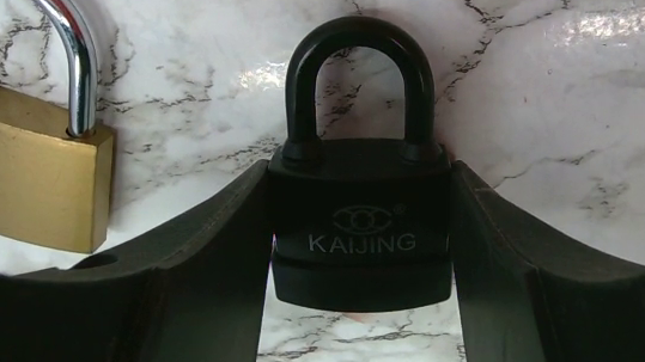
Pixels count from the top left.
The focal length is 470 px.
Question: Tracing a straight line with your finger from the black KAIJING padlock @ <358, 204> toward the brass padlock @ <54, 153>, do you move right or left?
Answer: Left

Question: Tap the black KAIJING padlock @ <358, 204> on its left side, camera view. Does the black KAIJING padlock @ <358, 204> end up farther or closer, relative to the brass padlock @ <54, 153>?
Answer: Farther

